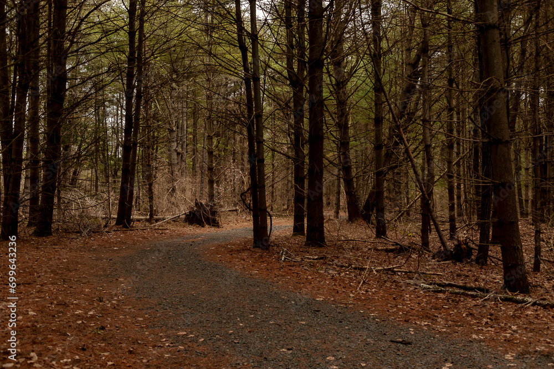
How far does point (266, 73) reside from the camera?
10.9 meters

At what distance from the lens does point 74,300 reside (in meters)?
5.52

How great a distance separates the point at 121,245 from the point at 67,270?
384cm

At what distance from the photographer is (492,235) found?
1228 cm

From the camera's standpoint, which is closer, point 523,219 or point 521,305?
point 521,305

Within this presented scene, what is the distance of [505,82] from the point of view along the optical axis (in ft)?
21.3

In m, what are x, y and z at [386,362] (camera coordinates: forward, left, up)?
(3.99, -1.18, -1.91)

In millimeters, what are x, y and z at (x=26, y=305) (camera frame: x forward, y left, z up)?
(4949, 3323, -1601)

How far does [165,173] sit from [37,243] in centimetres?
1238

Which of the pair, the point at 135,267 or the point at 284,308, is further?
the point at 135,267

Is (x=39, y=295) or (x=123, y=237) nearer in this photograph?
(x=39, y=295)

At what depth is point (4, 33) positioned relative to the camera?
904cm

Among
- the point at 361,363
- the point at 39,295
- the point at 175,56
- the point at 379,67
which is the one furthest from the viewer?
the point at 175,56

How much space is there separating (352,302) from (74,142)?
17115 millimetres

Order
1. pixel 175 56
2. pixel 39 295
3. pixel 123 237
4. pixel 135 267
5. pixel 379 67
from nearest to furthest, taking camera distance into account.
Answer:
pixel 39 295 < pixel 135 267 < pixel 379 67 < pixel 123 237 < pixel 175 56

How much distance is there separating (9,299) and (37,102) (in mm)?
6777

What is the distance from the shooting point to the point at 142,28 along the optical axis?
14.6m

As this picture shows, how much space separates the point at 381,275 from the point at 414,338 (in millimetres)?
3286

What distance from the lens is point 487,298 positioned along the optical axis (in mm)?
6129

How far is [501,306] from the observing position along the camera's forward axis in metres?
5.76

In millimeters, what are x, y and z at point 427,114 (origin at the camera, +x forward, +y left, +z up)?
(11734, -4728, 2212)

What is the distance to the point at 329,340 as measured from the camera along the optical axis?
452 cm

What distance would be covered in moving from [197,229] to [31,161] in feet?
25.5
